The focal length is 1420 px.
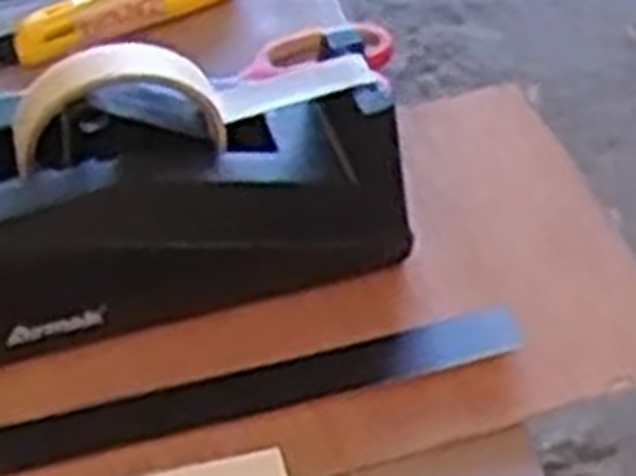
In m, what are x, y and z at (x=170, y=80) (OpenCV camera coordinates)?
(-0.059, -0.064, 0.571)

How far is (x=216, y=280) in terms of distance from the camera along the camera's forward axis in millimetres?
621

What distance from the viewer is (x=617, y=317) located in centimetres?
61.0

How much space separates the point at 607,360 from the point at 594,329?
0.046ft

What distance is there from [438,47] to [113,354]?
4.069ft

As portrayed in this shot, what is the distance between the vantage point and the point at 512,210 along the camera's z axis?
0.658 m

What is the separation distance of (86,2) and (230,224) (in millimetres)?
222

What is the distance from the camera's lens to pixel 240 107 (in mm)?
593

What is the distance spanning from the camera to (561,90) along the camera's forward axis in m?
1.796

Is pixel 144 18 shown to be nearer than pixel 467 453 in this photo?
No

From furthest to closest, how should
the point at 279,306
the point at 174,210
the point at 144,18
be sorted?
the point at 144,18
the point at 279,306
the point at 174,210

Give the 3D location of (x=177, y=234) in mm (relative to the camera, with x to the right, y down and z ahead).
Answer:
(-58, -2, 587)

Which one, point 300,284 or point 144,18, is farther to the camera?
point 144,18

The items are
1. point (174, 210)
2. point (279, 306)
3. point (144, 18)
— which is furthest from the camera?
point (144, 18)

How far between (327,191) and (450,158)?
0.099 m

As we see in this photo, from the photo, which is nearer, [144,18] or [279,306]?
[279,306]

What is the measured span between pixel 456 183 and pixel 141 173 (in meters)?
0.170

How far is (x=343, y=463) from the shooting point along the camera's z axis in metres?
0.585

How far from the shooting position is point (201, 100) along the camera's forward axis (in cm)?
58.3

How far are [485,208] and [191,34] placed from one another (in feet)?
0.677

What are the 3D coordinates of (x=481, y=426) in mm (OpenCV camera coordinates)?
(66, 77, 594)

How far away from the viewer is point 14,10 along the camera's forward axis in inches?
30.03

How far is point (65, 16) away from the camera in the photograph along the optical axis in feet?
2.480
